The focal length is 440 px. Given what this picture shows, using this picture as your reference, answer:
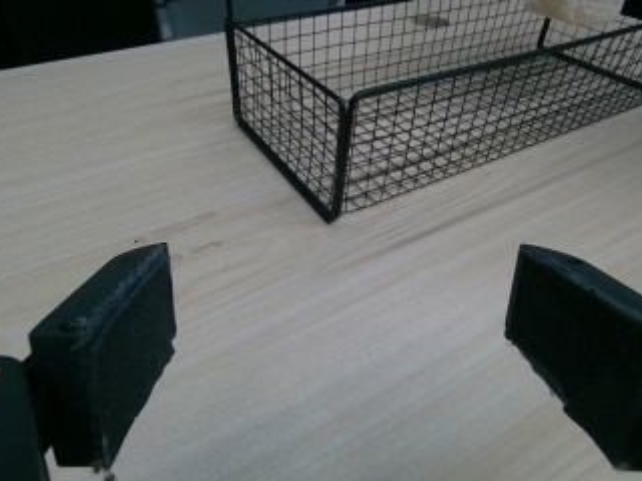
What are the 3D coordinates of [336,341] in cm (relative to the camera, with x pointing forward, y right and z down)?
(20.9, 0.7, 4.9)

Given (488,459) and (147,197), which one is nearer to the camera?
(488,459)

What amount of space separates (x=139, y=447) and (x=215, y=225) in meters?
0.133

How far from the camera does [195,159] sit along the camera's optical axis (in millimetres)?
316

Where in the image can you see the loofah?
[570,7]

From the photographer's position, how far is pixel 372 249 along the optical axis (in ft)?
0.836

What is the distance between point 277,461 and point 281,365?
1.65 inches

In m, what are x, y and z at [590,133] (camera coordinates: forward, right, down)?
(0.358, 0.217, -0.086)

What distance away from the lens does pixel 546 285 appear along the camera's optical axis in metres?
0.087

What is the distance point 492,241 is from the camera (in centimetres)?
26.2

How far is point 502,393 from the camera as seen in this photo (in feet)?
0.635

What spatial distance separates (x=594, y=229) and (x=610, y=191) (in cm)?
4.8

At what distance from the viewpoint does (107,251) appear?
0.247 m

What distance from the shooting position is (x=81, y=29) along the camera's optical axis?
44.40 inches

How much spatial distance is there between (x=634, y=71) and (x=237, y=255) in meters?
0.453

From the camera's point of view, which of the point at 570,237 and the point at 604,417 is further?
the point at 570,237

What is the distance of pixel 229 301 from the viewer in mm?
224

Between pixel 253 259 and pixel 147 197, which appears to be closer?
pixel 253 259
